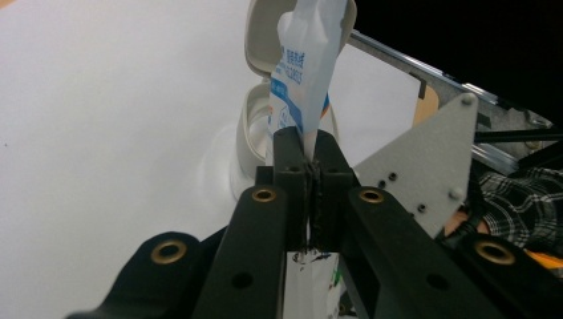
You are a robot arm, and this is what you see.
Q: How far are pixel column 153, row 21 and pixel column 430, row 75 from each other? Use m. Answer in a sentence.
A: The distance from pixel column 153, row 21 to pixel column 430, row 75 is 1.521m.
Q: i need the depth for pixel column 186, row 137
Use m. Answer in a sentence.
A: The z-distance from the camera to pixel column 186, row 137 is 0.306m.
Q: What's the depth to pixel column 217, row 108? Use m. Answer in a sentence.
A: Pixel column 217, row 108 has a depth from the camera of 0.332m.
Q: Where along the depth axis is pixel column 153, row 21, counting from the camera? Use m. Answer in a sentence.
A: The estimated depth of pixel column 153, row 21 from the camera is 0.370m.
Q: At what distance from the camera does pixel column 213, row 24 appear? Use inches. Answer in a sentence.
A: The camera is separated from pixel column 213, row 24 by 15.5in.
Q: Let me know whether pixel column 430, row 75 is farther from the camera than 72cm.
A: yes
